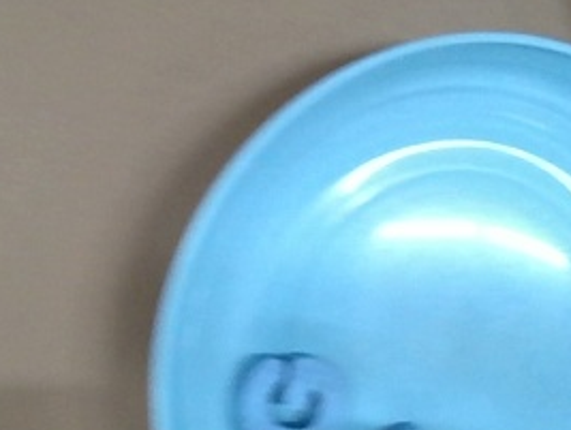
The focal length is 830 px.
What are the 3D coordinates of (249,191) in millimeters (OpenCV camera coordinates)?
(-10, -6, 231)

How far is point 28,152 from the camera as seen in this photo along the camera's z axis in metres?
0.236

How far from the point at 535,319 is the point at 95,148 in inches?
5.89

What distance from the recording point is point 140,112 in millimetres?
243

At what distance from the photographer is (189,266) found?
0.221 metres

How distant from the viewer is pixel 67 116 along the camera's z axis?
238mm

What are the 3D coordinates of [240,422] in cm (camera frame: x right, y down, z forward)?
(-1.3, 6.1, 24.3)

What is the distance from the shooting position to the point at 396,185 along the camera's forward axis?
25.6 centimetres

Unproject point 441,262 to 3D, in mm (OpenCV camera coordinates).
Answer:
(49, 15, 262)

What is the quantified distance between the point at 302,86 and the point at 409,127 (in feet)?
0.114

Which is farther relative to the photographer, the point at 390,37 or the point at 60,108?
the point at 390,37

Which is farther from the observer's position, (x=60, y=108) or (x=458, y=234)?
(x=458, y=234)

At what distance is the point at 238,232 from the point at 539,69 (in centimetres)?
10.2

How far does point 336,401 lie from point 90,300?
79 mm

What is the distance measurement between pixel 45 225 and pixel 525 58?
0.148 meters

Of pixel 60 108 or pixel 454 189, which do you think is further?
pixel 454 189

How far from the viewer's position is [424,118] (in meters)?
0.252

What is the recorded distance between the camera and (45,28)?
0.235m

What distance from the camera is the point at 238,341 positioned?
24.5 cm

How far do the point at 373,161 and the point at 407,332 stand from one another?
2.17 inches

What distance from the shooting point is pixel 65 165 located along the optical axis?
23.8 cm
